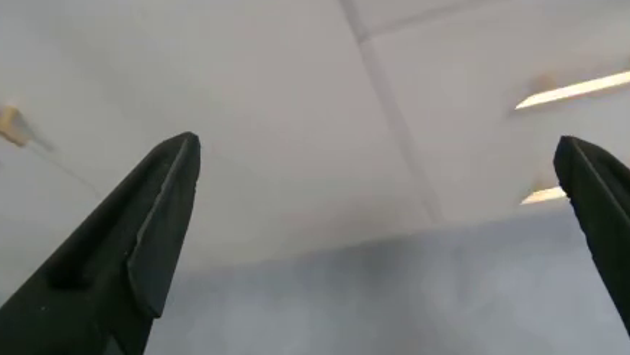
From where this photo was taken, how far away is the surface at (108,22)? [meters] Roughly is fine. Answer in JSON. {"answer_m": 0.41}
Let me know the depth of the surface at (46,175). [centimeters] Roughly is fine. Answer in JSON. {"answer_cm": 61}
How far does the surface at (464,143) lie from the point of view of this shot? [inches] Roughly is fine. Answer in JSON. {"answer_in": 23}
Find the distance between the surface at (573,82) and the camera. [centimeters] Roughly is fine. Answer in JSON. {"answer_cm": 49}
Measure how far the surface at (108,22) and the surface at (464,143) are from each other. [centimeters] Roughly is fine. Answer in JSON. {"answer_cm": 41}
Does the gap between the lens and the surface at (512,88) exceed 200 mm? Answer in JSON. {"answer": true}
